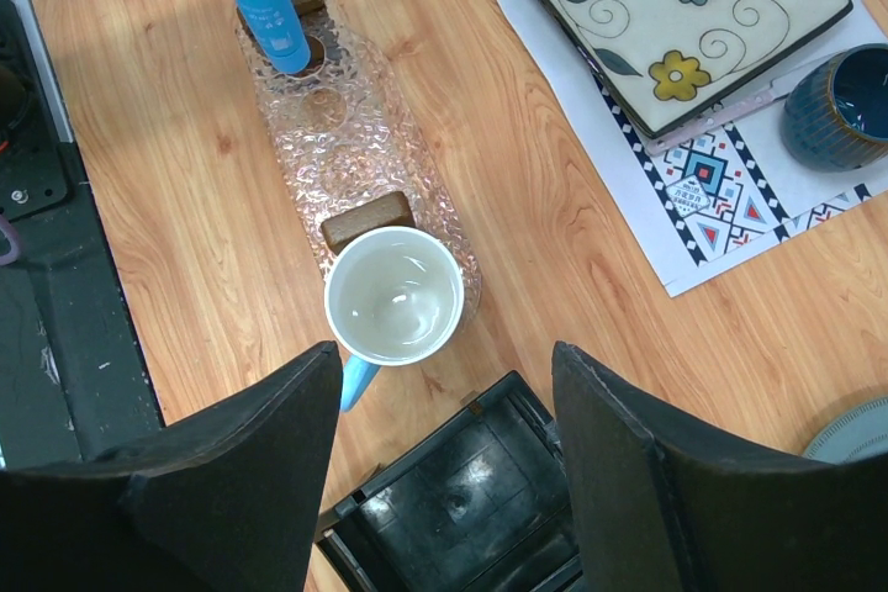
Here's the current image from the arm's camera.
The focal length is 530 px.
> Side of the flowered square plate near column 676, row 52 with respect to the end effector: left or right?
right
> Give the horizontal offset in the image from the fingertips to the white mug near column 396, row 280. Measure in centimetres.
left: 3
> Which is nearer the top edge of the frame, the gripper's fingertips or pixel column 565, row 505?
the gripper's fingertips
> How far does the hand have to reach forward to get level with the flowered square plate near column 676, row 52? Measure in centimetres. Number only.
35
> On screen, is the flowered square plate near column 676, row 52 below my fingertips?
no
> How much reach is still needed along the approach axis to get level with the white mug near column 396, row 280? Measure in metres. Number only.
0.15
